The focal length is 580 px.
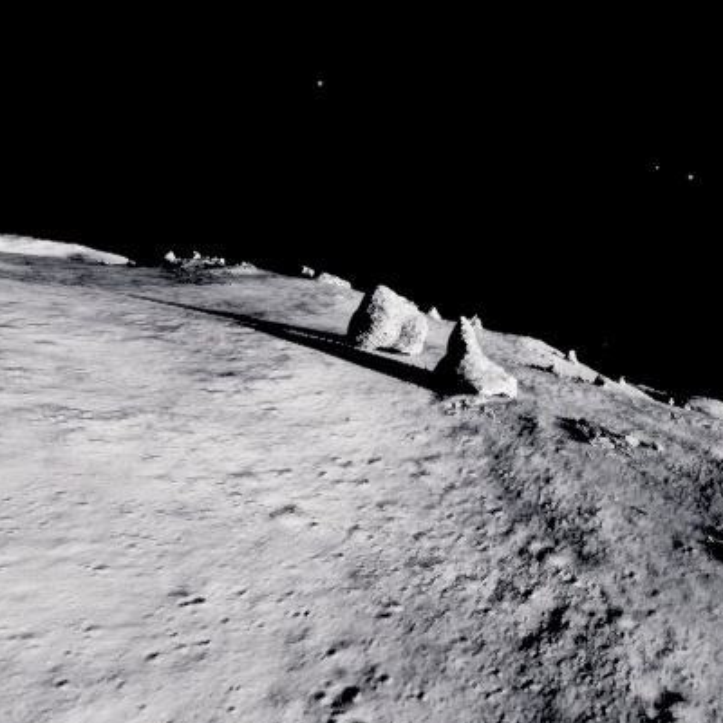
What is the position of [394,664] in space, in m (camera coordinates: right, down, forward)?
(1.01, 8.58, 16.10)

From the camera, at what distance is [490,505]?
29.2 m

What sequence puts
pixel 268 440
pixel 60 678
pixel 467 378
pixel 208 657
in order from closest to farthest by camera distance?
pixel 60 678 → pixel 208 657 → pixel 268 440 → pixel 467 378

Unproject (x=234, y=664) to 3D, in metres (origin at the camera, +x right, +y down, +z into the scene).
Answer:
(-3.06, 7.51, 14.56)

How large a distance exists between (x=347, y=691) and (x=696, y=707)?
1093 centimetres

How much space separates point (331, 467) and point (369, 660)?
13.8m

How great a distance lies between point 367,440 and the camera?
1338 inches

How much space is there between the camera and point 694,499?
3282 centimetres

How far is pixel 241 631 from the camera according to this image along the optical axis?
16.0 m

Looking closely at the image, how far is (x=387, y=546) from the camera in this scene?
23.4 meters

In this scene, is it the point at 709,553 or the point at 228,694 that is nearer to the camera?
the point at 228,694

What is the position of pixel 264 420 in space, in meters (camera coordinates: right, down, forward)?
(-5.13, 3.33, 32.65)

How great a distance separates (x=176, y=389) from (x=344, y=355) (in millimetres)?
20264

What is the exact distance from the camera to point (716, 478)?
119 feet

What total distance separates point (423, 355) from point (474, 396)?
17.0 meters

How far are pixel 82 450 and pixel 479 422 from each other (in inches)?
1017

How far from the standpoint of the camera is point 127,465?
925 inches

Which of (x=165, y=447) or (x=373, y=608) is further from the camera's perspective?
(x=165, y=447)

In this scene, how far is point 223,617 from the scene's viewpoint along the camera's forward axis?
53.8ft

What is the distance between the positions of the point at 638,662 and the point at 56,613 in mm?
17435

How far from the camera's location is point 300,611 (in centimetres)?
1770

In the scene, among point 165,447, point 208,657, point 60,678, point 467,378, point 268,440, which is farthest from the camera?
point 467,378

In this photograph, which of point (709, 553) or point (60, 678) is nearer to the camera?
point (60, 678)
